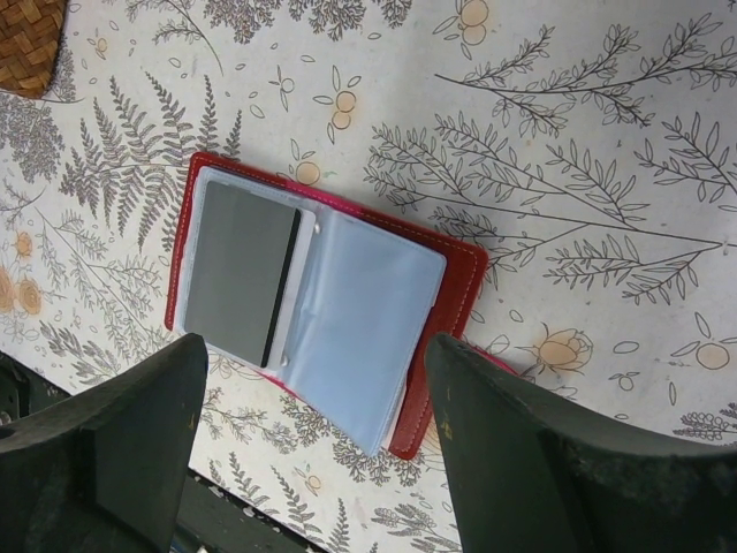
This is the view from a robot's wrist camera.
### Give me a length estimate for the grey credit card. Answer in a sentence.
It's 8.4 centimeters long.

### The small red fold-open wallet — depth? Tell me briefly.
Approximately 23.5 centimeters.

